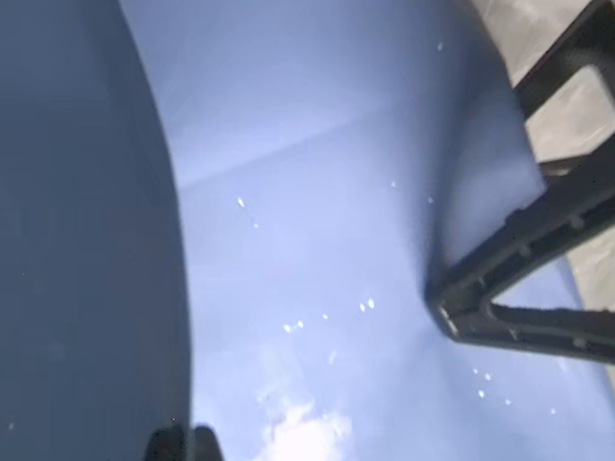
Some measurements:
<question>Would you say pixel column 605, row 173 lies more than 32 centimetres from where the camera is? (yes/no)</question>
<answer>No</answer>
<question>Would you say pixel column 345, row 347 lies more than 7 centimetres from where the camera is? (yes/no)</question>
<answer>Yes</answer>
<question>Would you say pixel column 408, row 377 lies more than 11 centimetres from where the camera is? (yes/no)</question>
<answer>Yes</answer>
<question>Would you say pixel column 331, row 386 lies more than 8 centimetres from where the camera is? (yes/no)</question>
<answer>Yes</answer>
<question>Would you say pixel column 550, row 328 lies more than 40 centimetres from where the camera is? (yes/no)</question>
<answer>No</answer>
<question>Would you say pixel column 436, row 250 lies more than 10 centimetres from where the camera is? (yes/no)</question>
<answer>Yes</answer>
